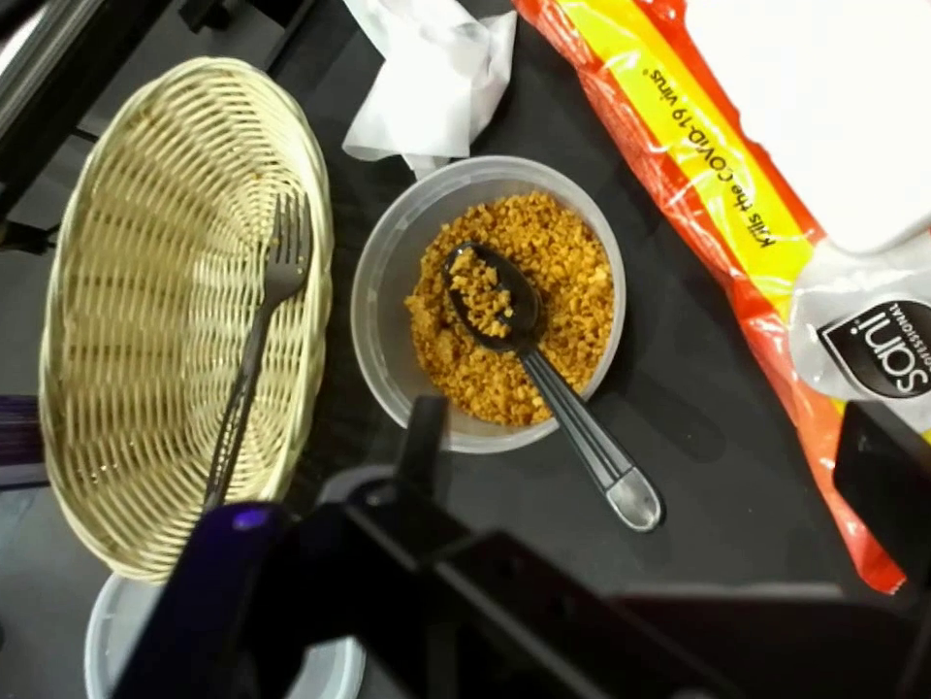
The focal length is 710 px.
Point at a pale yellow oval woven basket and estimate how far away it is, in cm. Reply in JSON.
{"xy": [148, 319], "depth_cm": 37.4}
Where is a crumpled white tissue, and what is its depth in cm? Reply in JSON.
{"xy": [440, 83], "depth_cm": 31.8}
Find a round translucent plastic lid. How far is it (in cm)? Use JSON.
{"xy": [123, 622], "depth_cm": 37.8}
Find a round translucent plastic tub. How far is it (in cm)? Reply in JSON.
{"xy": [385, 301], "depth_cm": 31.7}
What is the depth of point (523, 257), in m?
0.311
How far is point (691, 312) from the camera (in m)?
0.293
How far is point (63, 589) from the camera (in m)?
0.412
